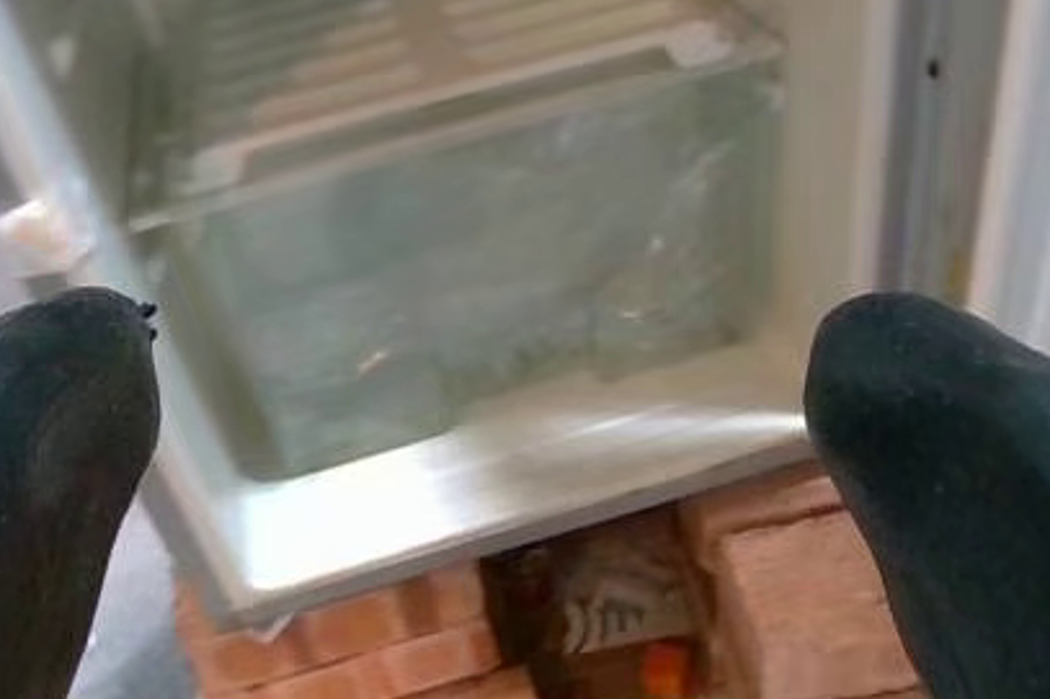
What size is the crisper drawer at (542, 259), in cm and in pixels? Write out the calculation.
Physical size ≈ 36.7 cm
Edge pixels: (206, 359), (770, 193)
Size in the image = sqrt((770 - 206)^2 + (359 - 193)^2) = 588 px
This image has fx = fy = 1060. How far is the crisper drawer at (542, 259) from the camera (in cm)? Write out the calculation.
Distance from the camera = focal length * physical size / size in the image = 1060 * 36.7 / 588 = 66.2 cm
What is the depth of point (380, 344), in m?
0.674
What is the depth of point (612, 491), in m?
0.661
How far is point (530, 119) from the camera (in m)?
0.588
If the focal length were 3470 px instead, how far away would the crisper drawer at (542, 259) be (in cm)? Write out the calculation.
Distance from the camera = focal length * physical size / size in the image = 3470 * 36.7 / 588 = 216.6 cm
